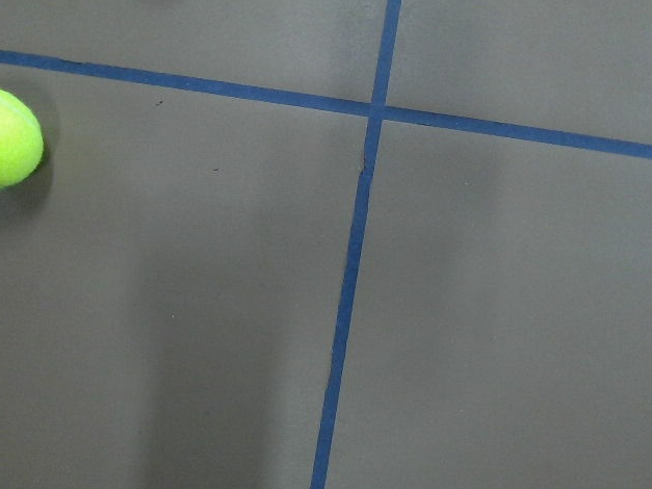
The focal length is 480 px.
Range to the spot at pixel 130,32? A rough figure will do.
~36 cm

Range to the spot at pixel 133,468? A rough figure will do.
~35 cm

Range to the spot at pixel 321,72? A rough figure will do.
~35 cm

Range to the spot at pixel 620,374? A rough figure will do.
~34 cm

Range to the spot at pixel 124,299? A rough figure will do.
~35 cm

